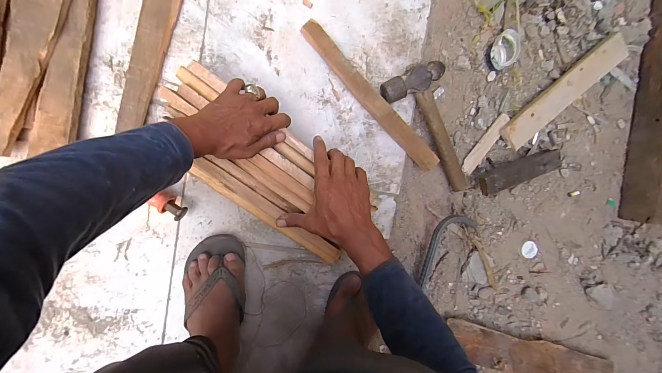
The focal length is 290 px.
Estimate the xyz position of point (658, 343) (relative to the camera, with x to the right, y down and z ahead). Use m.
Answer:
(0.802, 0.384, 0.711)

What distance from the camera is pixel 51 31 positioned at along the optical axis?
42.4 cm

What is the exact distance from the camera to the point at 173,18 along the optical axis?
0.469 m

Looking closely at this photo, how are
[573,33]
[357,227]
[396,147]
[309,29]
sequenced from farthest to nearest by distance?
[573,33] → [396,147] → [309,29] → [357,227]

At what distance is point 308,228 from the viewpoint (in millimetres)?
430

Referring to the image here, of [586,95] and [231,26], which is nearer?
[231,26]

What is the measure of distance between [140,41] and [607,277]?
106.6 centimetres

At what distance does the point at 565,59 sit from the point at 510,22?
0.168m

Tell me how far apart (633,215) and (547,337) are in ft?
1.123

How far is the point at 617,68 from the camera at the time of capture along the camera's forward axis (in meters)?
0.667

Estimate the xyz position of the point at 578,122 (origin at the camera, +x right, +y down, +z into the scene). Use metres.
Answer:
(0.566, -0.145, 0.663)

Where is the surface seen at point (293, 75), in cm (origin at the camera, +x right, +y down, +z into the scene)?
(-6.6, -19.4, 50.9)

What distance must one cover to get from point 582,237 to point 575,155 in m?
0.193

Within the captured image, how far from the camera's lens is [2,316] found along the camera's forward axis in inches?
6.49

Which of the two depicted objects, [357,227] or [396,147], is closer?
[357,227]

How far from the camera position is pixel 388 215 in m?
0.550

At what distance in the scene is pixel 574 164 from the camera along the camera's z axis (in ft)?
2.222

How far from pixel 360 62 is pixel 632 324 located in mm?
891

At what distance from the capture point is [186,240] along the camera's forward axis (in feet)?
1.641

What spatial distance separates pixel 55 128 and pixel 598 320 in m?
1.159

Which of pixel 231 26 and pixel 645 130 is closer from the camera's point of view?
pixel 231 26

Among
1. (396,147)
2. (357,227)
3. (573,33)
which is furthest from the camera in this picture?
(573,33)

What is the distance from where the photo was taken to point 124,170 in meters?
0.266
